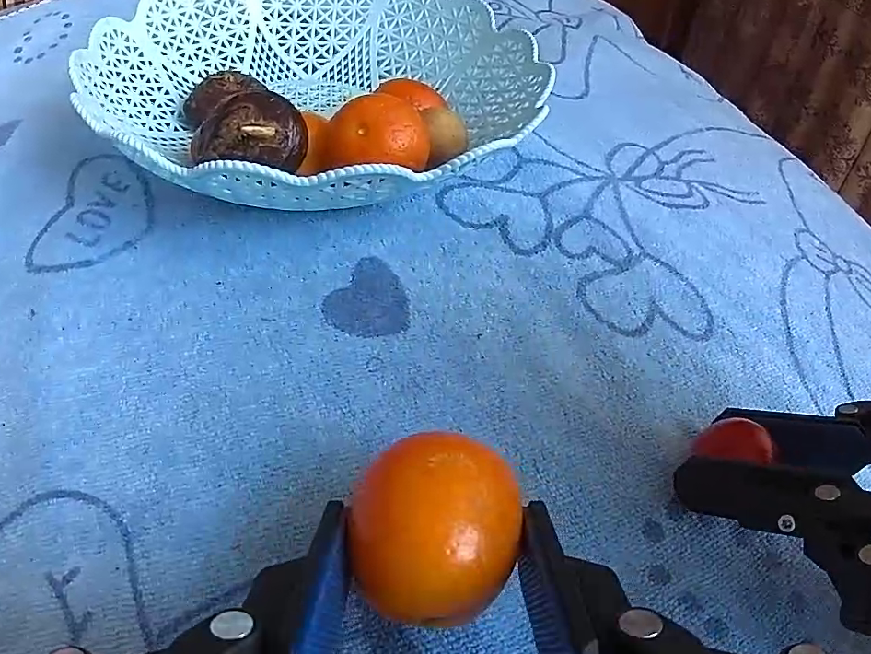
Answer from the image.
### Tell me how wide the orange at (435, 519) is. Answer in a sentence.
Side to side, the width of the orange at (435, 519) is about 3 cm.

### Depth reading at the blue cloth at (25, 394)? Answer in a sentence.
The z-distance from the camera to the blue cloth at (25, 394) is 15 cm.

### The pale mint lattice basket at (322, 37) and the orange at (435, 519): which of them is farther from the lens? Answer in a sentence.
In terms of distance to the camera, between the pale mint lattice basket at (322, 37) and the orange at (435, 519) the larger belongs to the pale mint lattice basket.

